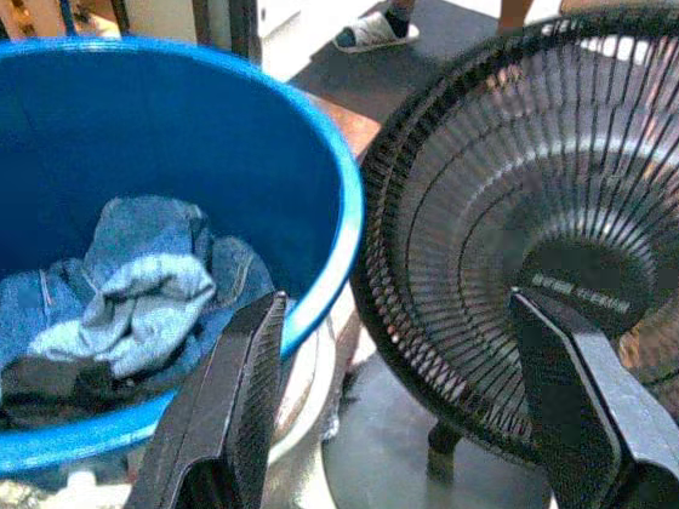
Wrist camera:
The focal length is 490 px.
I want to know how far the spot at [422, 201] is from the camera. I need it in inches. About 13.2 in
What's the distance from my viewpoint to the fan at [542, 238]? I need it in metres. About 0.299 m
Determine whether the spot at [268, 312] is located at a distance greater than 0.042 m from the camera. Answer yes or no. Yes
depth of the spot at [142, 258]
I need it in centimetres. About 35.7 cm
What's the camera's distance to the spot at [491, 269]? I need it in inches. About 12.9 in
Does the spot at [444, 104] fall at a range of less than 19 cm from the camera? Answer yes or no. No
